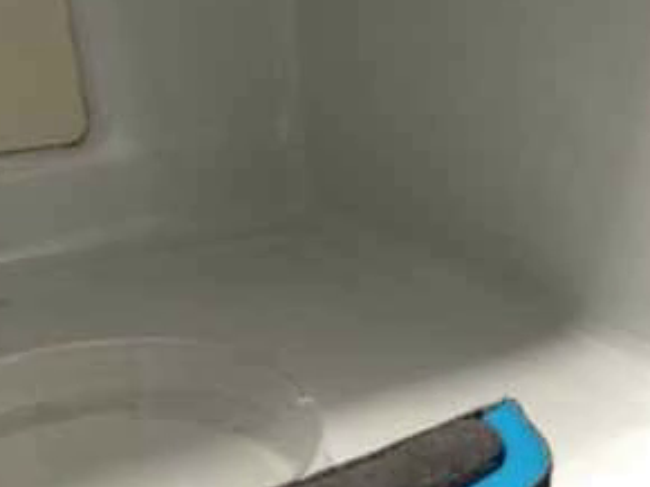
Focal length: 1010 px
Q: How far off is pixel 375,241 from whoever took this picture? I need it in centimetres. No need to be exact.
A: 36 centimetres
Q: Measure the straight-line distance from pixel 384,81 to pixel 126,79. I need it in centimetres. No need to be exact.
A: 10 centimetres
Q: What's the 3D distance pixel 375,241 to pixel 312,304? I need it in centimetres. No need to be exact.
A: 6 centimetres
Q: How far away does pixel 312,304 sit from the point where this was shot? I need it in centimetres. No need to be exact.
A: 31 centimetres
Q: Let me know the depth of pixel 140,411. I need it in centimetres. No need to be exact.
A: 23 centimetres
